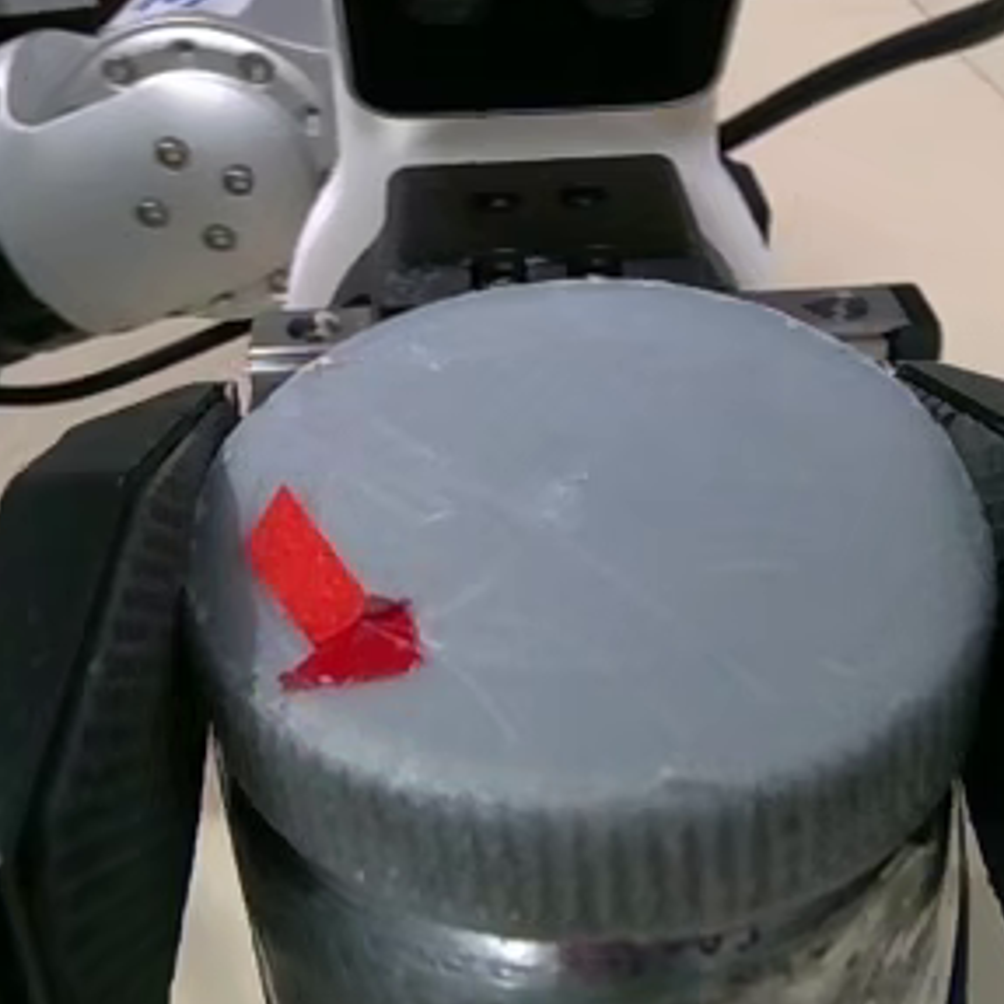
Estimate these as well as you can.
Input: open gripper how much for the ribbed grey lid? No need to be exact.
Output: I'd put it at 0.04 meters.
Input: Please tell me the depth of the ribbed grey lid as seen from the camera. No need to be exact.
Output: 0.07 meters or so.
